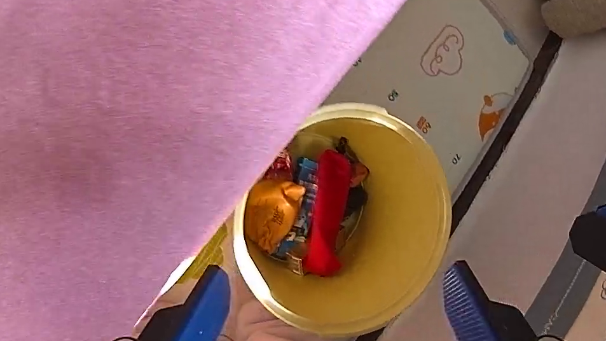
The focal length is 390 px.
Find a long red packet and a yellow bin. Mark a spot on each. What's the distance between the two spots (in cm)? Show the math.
Long red packet: at (326, 218), depth ≈ 62.5 cm
Yellow bin: at (399, 256), depth ≈ 57.7 cm
Gap across the image ≈ 12.4 cm
Depth gap = 62.5 − 57.7 = 4.8 cm
Total distance = √(gap across the image² + depth gap²) = √(12.4² + 4.8²) = 13.3 cm
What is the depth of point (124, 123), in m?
0.158
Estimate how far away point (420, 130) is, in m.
0.796
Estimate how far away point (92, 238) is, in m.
0.158
